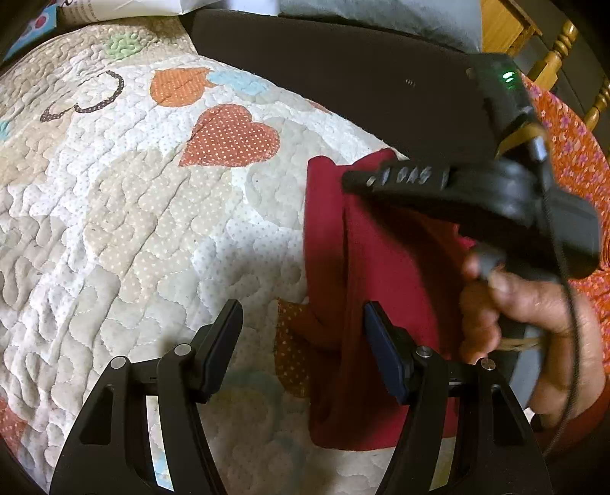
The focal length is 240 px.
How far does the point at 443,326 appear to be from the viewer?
13.0 cm

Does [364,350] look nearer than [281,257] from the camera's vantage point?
Yes

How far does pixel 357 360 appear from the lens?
0.105 m

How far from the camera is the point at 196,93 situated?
0.194m

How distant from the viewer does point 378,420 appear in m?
0.093

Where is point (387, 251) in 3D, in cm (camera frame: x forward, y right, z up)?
(14.3, 5.4, -0.1)

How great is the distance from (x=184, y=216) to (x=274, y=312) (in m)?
0.086

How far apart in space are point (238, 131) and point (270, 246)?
0.117m

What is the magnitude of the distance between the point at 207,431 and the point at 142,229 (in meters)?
0.126

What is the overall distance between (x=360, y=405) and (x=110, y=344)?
0.136 m

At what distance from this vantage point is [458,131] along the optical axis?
0.290 meters

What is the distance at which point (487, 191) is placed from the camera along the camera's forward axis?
0.062 metres

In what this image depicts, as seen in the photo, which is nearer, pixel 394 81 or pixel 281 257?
pixel 281 257

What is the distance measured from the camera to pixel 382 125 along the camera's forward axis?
0.325m

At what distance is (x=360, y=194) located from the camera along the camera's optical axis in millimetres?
152

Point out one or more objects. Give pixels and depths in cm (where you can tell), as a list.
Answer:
- dark brown cushion (362,76): 27.8 cm
- quilted heart-pattern cover (134,213): 12.4 cm
- dark red garment (381,274): 13.4 cm
- wooden chair (553,57)

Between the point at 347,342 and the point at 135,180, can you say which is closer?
the point at 347,342

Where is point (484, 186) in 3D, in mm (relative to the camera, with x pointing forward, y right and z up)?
(63, 65, 22)
